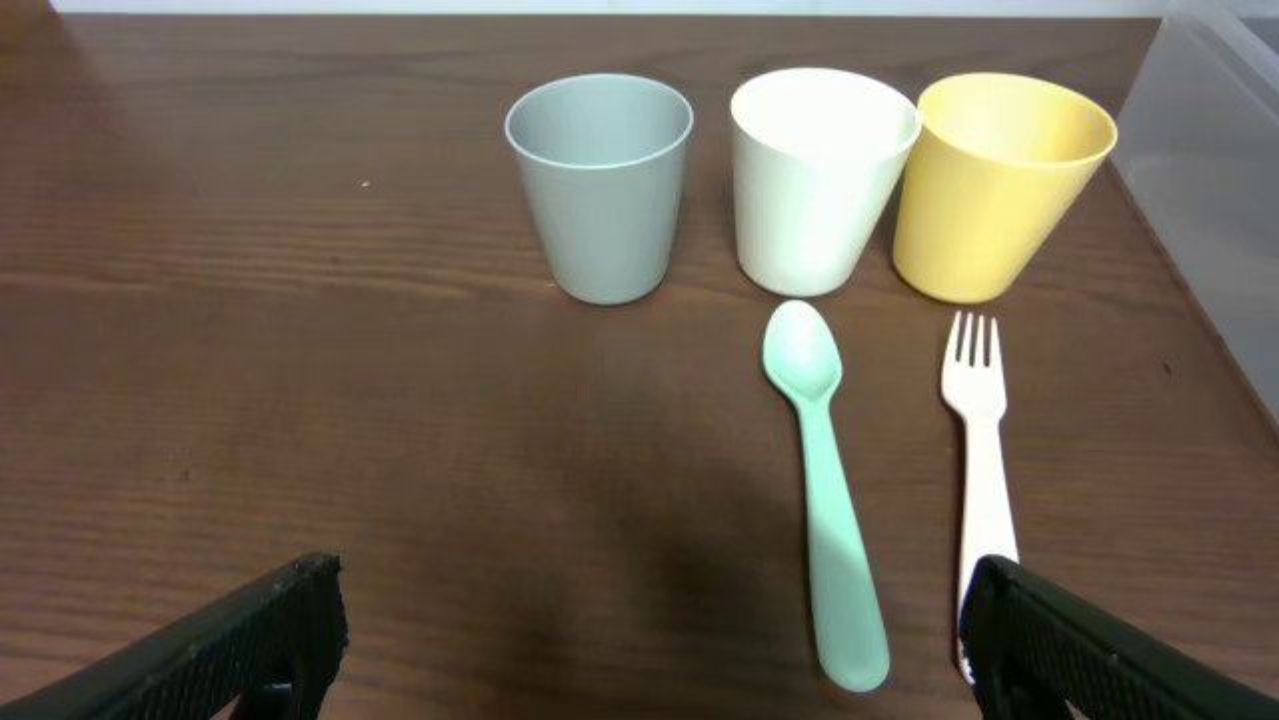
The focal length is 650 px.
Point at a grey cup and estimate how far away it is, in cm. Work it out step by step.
Location: (596, 127)
Opposite edges: (599, 75), (599, 303)
Size in pixels = 303 - 75 = 228 px
True size: about 10.2 cm
Depth = focal length * true size / size in pixels = 650 * 10.2 / 228 = 29.1 cm
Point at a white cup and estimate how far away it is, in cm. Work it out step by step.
Location: (828, 123)
Opposite edges: (826, 69), (826, 291)
Size in pixels = 291 - 69 = 222 px
True size: about 10.0 cm
Depth = focal length * true size / size in pixels = 650 * 10.0 / 222 = 29.3 cm
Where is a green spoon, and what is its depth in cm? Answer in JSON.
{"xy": [802, 353], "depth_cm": 28.1}
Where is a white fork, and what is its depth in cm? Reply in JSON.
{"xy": [974, 397], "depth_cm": 26.9}
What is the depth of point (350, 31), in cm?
53.4
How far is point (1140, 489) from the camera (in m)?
0.244
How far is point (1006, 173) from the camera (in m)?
0.249
